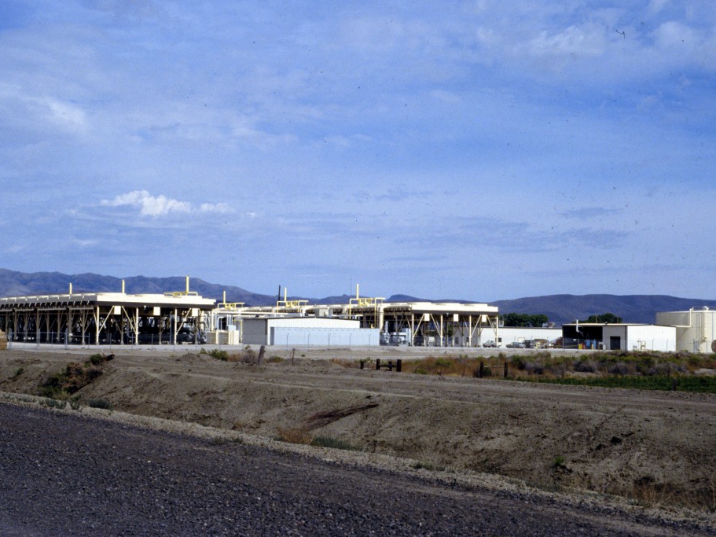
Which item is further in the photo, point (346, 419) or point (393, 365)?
point (393, 365)

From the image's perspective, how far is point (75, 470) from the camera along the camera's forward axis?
1149cm

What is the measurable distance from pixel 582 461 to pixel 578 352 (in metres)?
63.2

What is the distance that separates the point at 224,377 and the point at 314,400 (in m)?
7.23

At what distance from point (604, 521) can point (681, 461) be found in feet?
23.4

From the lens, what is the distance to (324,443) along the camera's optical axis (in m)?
19.0

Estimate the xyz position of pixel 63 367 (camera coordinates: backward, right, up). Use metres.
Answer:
(-34.43, -12.65, -4.26)

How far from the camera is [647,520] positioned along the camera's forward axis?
1031 centimetres

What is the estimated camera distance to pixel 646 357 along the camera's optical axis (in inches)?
2327

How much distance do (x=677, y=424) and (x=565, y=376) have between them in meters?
28.7

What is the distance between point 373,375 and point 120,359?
49.1 ft

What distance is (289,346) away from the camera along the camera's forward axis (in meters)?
72.7

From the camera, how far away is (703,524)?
10397 mm

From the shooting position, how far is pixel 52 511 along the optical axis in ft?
29.4

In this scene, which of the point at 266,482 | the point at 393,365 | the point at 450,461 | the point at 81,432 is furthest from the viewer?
the point at 393,365

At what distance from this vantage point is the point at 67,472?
11349 mm

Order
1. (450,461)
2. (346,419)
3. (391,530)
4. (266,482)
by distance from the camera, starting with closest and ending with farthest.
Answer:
(391,530)
(266,482)
(450,461)
(346,419)

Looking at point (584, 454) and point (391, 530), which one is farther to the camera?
point (584, 454)

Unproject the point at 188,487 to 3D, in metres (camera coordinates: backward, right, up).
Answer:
(-10.45, -2.22, -2.86)

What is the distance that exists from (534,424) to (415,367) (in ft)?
90.5

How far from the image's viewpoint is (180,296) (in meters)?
77.3

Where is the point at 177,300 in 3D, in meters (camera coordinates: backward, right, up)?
(-73.49, -16.60, -2.97)

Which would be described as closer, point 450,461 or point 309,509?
point 309,509
